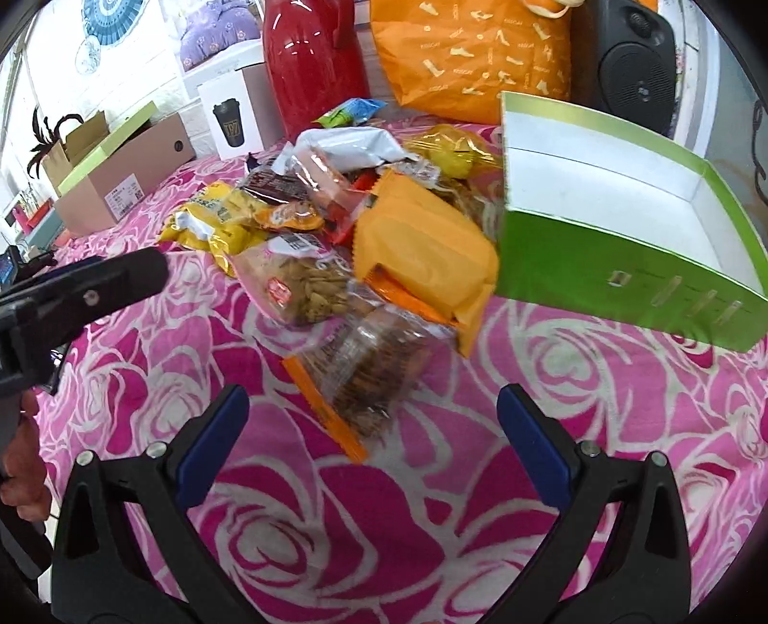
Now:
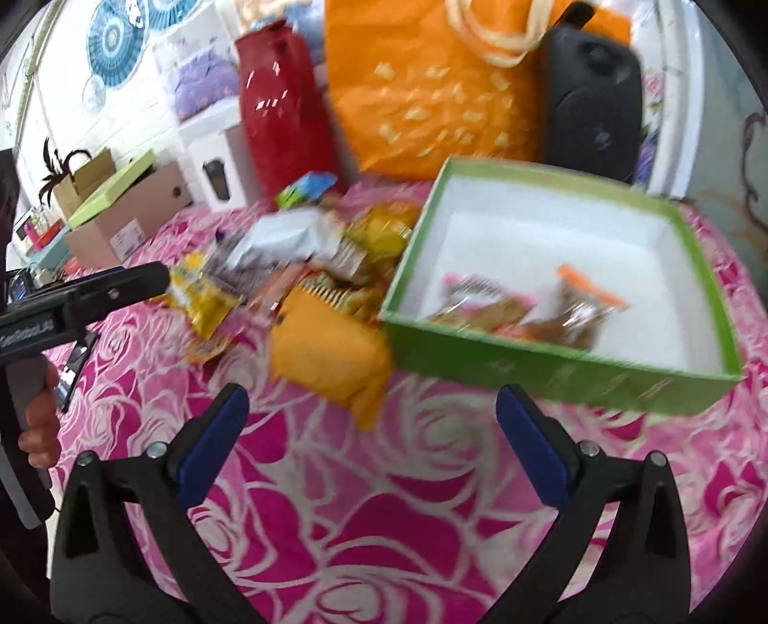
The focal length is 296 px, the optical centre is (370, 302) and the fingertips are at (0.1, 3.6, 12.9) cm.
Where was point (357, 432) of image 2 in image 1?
[463, 368]
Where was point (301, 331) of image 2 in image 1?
[402, 212]
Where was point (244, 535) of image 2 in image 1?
[325, 536]
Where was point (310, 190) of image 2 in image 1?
[357, 112]
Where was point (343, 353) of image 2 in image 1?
[456, 245]
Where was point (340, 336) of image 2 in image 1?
[450, 225]
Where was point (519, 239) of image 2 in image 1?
[576, 176]
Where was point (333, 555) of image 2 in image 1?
[467, 538]
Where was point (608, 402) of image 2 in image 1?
[685, 331]
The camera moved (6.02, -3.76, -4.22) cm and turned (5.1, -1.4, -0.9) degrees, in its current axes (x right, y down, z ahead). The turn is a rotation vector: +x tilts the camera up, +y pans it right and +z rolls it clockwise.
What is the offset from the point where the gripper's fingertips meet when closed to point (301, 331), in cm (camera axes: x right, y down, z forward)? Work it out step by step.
In image 1: (402, 212)
Lens distortion: small
Without the rotation = (402, 212) rotated by (-5.1, 1.4, 0.9) degrees = (410, 240)
Disparity in x = 410 - 301 = 109 px
Pixels from centre = 410 - 370 = 40 px
Depth = (focal length * move right - pixels from centre * move ahead) / disparity = (296 * 6.02 - 40 * (-4.22)) / 109 = (1781.92 - (-168.8)) / 109 = 1950.72 / 109 = 17.9 cm
Right of the camera = (x - centre x) * depth / focal length = (301 - 370) * 17.9 / 296 = -4.2 cm
Down from the camera = (y - centre y) * depth / focal length = (331 - 302) * 17.9 / 296 = 1.8 cm
Offset = (right, down, depth) - fingertips = (-4.2, 1.8, 17.9) - (0.1, 3.6, 12.9) = (-4.3, -1.8, 5.0) cm
Between the fingers? no
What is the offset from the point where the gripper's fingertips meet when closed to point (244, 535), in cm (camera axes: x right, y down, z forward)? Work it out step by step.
In image 1: (325, 536)
Lens distortion: too large to triangulate
Depth: about 13.3 cm
Right of the camera: about -8.1 cm
Down from the camera: about 15.0 cm
Offset = (right, down, depth) - fingertips = (-8.1, 15.0, 13.3) - (0.1, 3.6, 12.9) = (-8.2, 11.4, 0.4) cm
Between the fingers? no
